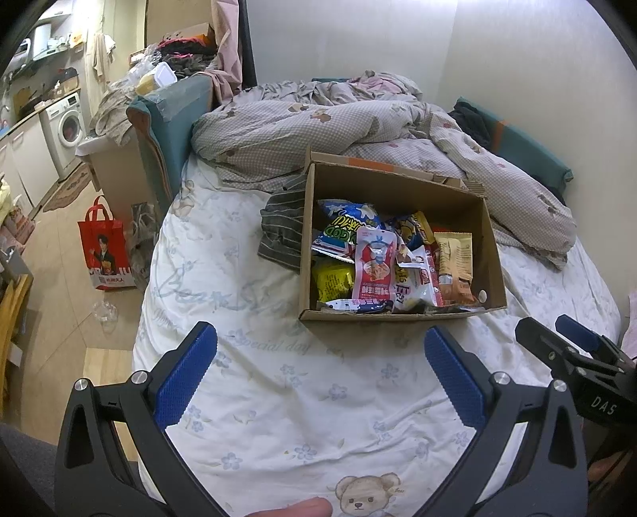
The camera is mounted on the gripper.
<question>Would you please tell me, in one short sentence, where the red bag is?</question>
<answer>The red bag is on the floor next to the bed.</answer>
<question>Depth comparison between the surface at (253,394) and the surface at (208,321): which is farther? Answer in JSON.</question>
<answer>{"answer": "surface at (208,321)"}</answer>
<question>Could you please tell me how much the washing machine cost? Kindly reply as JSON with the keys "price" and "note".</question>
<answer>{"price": null, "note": "The photo can't show what the washing machine cost."}</answer>
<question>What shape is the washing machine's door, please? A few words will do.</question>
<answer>Round, like a porthole.</answer>
